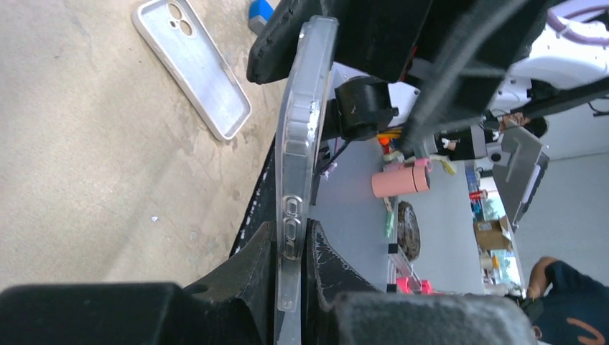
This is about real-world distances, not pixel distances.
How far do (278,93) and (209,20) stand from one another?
5.86 inches

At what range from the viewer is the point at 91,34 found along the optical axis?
0.801 ft

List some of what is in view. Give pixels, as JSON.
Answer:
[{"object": "clear phone case", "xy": [299, 143]}]

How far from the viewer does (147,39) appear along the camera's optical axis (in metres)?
0.283

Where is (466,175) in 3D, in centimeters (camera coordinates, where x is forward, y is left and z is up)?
(295.2, -151.2, -0.3)

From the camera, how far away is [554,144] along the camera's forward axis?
9.356 ft

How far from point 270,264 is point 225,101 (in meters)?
0.313

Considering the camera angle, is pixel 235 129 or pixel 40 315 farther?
pixel 235 129

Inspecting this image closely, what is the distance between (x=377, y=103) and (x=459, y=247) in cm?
258.4

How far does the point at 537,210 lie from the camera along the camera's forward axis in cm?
278.0

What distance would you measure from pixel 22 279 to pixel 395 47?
0.255m

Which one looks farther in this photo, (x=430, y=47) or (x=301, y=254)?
(x=430, y=47)

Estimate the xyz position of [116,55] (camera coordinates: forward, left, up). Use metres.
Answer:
(0.260, 0.164, 0.102)

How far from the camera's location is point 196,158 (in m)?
0.319

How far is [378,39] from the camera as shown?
163 millimetres

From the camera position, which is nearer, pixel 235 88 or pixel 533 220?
pixel 235 88

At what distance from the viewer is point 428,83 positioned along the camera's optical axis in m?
0.100

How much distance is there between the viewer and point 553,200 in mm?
2778
